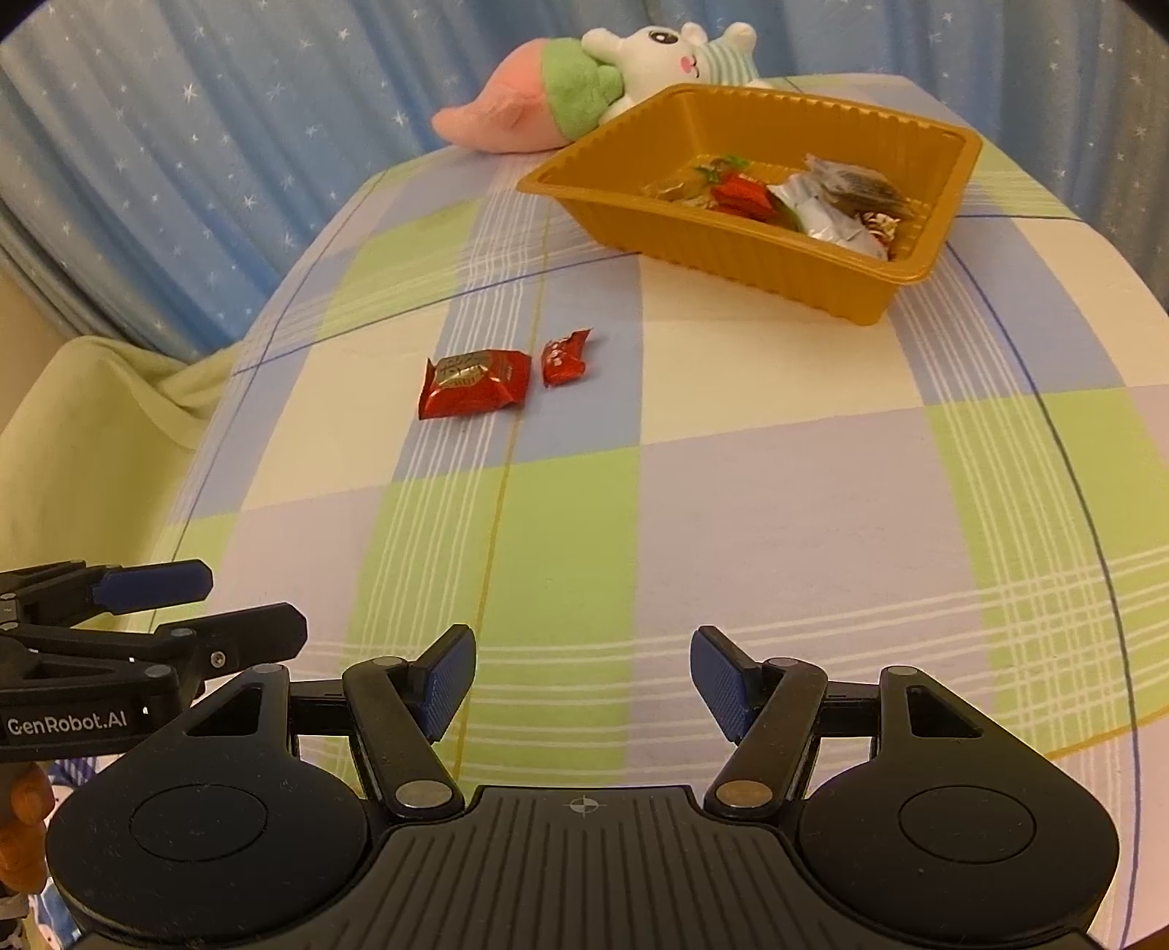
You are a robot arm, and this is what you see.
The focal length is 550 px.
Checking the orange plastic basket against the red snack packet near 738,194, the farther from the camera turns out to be the orange plastic basket.
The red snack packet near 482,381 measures 3.5 cm across.
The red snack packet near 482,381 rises 3.2 cm from the table.
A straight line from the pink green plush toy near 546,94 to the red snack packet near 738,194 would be 27.1 cm long.
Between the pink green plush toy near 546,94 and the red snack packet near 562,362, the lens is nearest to the red snack packet.
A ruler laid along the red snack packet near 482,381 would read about 6.3 cm.
